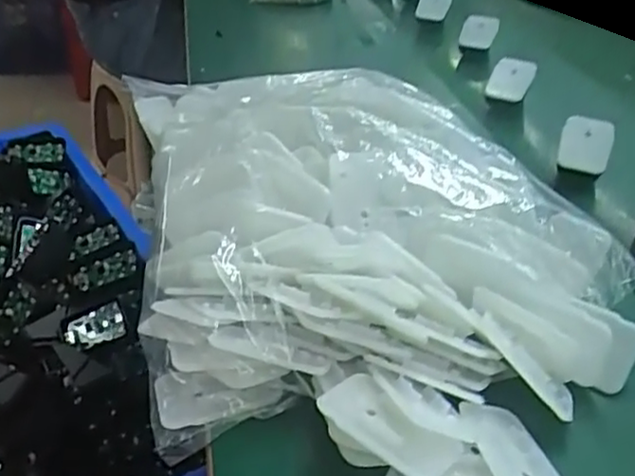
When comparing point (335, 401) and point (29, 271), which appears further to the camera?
point (29, 271)

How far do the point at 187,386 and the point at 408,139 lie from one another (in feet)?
0.68

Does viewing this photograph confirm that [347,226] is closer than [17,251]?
Yes

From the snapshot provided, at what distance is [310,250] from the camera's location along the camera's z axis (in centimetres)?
39.6

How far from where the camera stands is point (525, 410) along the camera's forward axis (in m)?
0.36

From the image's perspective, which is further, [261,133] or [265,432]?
[261,133]

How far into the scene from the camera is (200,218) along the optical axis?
406 millimetres

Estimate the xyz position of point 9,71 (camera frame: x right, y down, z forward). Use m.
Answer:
(-0.897, -0.485, 1.950)

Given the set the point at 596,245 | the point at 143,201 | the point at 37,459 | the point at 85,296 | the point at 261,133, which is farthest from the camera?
the point at 143,201

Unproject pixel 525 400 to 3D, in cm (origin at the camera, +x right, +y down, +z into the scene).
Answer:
(11.4, 8.9, 36.6)

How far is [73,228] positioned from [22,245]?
67mm

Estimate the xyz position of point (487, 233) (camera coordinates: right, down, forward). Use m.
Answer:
(0.100, -0.003, 0.392)

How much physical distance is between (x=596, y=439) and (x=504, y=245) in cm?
11.6

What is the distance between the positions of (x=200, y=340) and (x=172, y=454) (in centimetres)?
6.2

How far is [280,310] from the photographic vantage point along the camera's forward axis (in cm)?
38.5

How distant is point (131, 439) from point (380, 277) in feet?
1.02

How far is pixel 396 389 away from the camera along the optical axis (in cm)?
34.7

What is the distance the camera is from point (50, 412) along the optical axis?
56.9 cm

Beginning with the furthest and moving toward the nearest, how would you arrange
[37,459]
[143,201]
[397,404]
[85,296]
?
1. [143,201]
2. [85,296]
3. [37,459]
4. [397,404]

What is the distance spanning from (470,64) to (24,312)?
0.55 metres

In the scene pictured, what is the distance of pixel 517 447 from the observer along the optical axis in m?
0.34

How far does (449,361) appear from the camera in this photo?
37.0cm

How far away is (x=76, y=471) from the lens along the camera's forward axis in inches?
22.54
